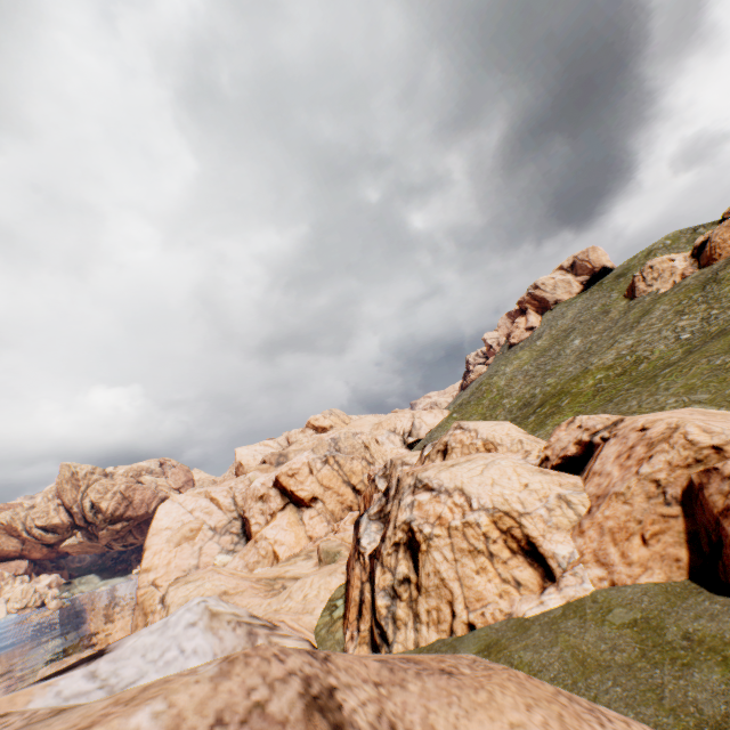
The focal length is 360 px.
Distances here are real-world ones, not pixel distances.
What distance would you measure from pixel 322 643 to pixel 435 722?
52.8 ft

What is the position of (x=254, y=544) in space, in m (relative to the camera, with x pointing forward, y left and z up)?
(60.09, 18.12, -29.58)

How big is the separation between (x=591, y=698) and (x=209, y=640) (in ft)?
26.5

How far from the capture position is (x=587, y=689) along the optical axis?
26.3ft

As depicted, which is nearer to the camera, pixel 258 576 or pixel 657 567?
pixel 657 567

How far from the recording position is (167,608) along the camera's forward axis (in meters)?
28.1

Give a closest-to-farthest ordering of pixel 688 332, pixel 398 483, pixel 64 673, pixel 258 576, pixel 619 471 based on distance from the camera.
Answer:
pixel 64 673
pixel 619 471
pixel 398 483
pixel 258 576
pixel 688 332

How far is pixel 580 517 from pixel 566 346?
7082 centimetres

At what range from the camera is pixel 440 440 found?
34125 mm

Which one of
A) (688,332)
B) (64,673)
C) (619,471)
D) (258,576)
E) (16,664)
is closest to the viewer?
(64,673)

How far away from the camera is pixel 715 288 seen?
46.7 m

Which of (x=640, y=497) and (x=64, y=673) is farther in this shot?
(x=640, y=497)

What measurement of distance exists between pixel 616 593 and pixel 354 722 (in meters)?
9.91

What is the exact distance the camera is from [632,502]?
38.2 feet

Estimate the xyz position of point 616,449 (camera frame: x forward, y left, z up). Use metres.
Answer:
(15.20, -10.47, -3.54)

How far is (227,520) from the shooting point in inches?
2798

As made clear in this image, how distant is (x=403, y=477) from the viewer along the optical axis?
2006 centimetres

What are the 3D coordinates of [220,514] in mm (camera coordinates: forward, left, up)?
(71562, 28290, -29408)

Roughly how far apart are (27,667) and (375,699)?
79.1 metres

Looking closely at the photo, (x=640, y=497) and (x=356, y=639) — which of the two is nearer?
(x=640, y=497)

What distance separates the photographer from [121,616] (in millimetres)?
71625

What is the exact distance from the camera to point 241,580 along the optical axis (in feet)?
100

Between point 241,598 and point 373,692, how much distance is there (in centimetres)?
2845
